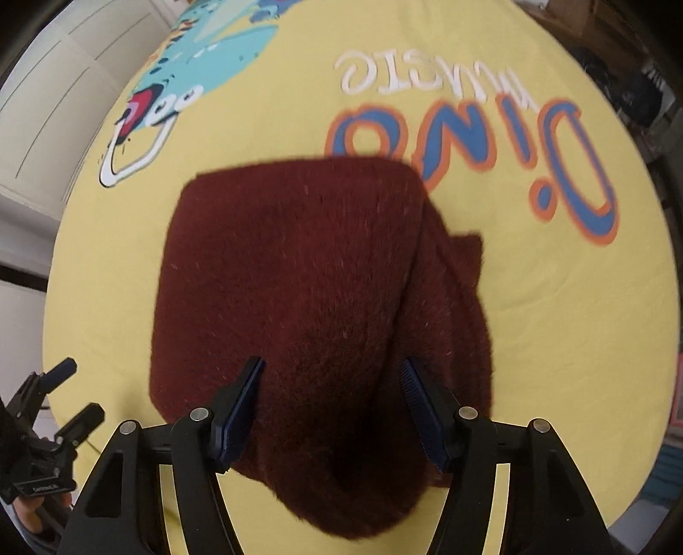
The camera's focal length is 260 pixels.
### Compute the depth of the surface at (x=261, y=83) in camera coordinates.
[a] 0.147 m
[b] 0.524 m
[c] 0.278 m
c

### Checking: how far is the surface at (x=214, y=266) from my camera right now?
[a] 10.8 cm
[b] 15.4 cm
b

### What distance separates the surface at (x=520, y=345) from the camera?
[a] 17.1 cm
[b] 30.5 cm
a

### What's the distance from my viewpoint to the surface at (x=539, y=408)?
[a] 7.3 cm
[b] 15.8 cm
b

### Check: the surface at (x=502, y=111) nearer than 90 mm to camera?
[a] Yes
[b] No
b

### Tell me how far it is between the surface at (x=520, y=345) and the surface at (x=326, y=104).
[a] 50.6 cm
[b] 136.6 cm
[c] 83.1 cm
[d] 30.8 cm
d

